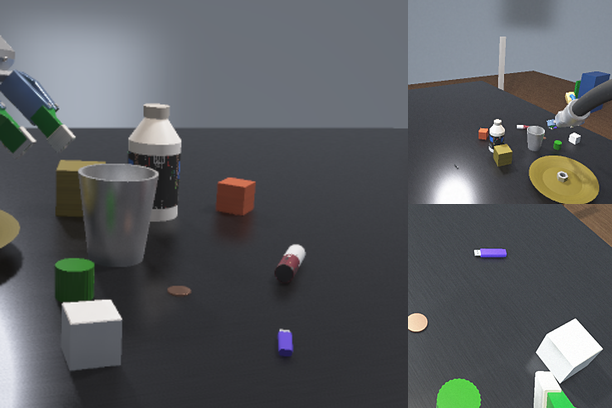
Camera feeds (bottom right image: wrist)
Please tell me the depth of the plug located at (490, 253) as seen from the camera.
Answer:
35 cm.
At what distance from the camera does the coin located at (416, 322) appear?
Answer:
29 cm.
Guess how far the cube located at (568, 350) is from the lens.
Answer:
26 cm.
From where this photo was taken, how far away is the spot at (496, 245)?
Answer:
37 cm.
